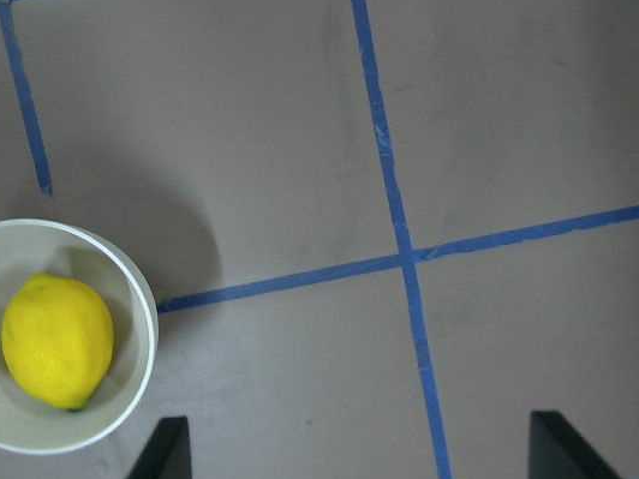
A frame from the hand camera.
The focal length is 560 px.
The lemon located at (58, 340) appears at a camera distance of 36 centimetres.
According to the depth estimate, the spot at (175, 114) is 39 centimetres from the camera.
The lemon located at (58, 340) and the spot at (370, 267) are 22 centimetres apart.
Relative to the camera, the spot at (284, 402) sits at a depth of 42 centimetres.
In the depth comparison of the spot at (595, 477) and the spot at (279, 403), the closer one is the spot at (595, 477).
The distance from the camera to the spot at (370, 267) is 41 centimetres.
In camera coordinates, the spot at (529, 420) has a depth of 44 centimetres.
